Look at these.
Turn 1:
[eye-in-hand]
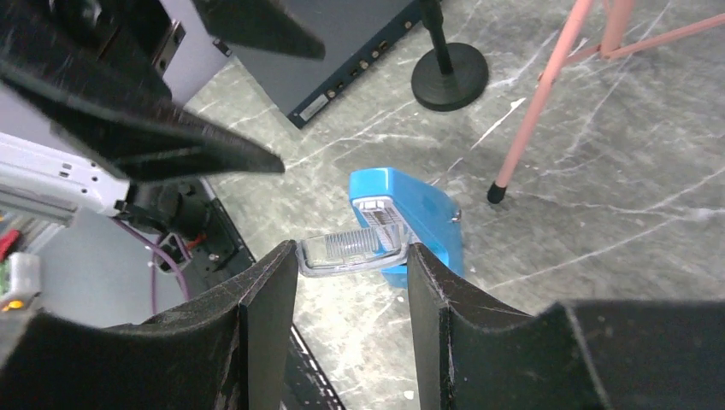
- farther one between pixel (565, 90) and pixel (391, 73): Pixel (391, 73).
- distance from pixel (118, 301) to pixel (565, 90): 76cm.
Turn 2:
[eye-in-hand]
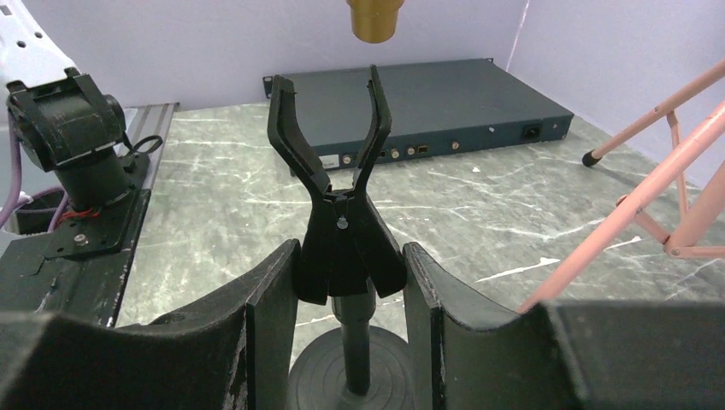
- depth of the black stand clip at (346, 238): 12cm.
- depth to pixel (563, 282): 27cm.
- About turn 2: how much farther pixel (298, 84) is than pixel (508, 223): 23cm.
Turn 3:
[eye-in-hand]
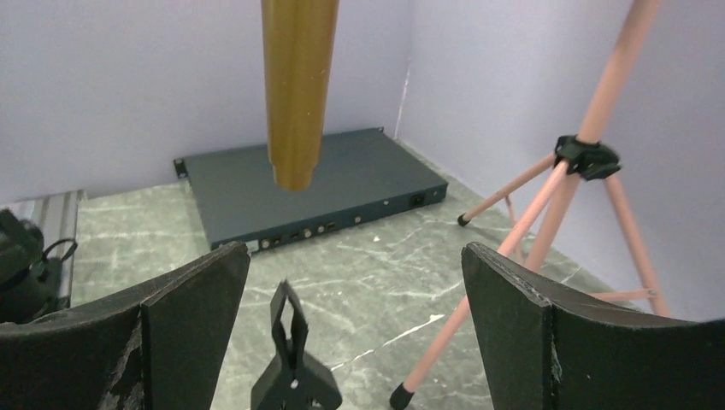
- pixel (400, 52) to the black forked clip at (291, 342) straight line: 82cm.
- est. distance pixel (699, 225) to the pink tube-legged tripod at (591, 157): 25cm.
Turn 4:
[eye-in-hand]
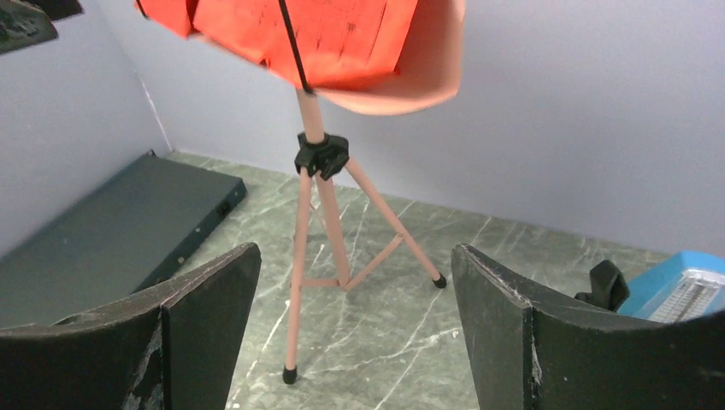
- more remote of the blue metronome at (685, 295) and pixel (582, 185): Pixel (582, 185).
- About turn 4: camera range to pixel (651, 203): 58cm.
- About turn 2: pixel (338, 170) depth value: 52cm.
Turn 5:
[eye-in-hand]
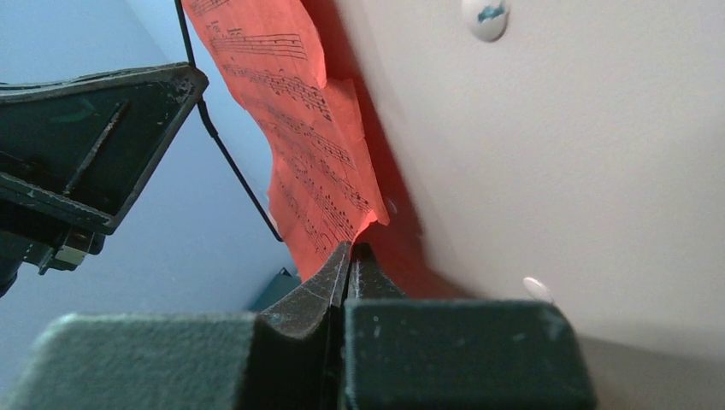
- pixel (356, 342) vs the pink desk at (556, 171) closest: Pixel (356, 342).
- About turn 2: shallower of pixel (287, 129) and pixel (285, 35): Pixel (287, 129).
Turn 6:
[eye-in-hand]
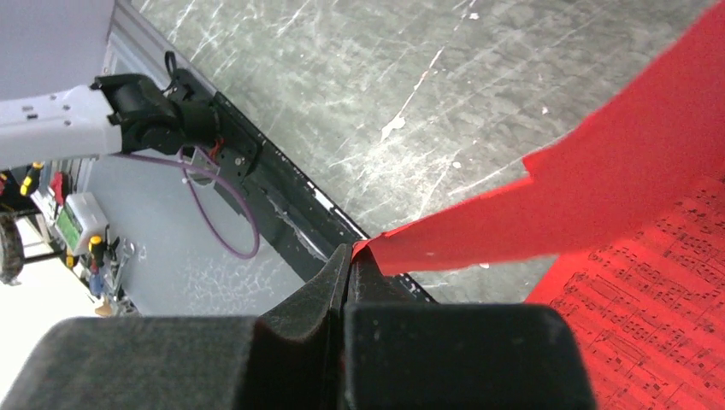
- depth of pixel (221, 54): 52cm.
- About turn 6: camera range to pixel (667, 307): 31cm.
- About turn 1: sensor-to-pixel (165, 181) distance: 20cm.
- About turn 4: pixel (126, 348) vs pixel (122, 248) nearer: Pixel (126, 348).
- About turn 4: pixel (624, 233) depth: 62cm.
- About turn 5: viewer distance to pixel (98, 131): 16cm.
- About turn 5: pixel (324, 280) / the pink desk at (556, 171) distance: 6cm.
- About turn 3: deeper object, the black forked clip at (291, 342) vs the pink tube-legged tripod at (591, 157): The pink tube-legged tripod.
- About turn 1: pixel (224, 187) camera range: 63cm.
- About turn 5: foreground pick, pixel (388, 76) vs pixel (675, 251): Pixel (675, 251).
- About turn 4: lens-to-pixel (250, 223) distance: 73cm.
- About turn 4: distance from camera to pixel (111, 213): 72cm.
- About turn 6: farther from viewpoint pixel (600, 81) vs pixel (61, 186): Pixel (61, 186).
